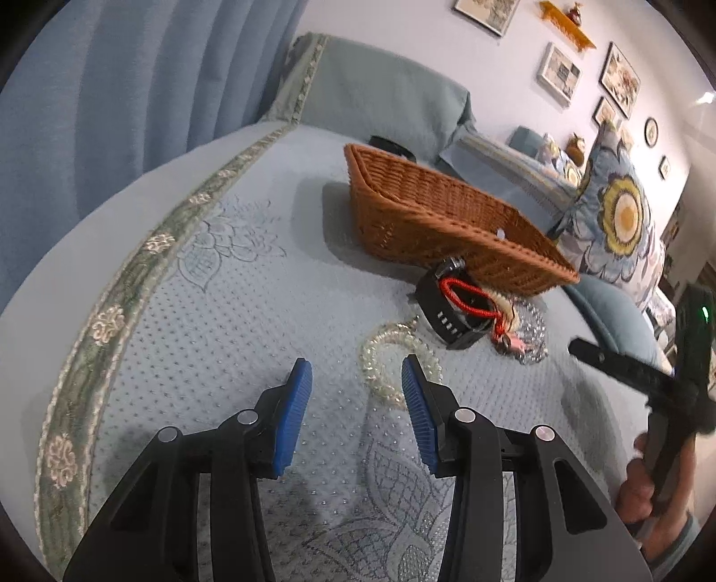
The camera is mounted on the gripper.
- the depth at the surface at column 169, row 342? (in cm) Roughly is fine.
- ~12 centimeters
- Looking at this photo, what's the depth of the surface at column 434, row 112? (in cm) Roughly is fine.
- ~98 centimeters
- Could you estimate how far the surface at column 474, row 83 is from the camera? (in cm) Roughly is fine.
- ~100 centimeters
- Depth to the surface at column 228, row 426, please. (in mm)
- ~73 millimeters
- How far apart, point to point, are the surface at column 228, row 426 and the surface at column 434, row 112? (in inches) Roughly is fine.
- ~51 inches
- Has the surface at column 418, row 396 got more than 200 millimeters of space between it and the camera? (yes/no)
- no
